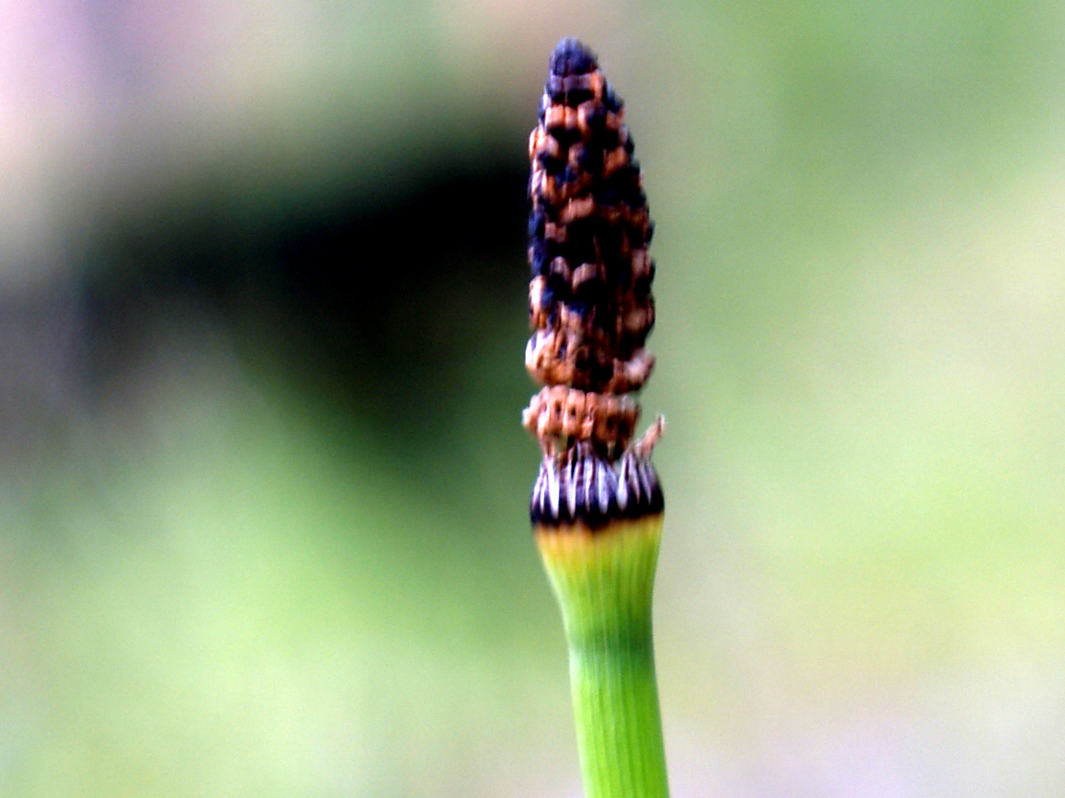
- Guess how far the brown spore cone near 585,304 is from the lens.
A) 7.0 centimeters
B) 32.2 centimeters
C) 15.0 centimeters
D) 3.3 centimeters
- C
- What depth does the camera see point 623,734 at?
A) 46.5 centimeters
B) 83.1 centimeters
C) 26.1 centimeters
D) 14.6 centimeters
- D
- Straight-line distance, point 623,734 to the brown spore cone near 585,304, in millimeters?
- 20 millimeters.
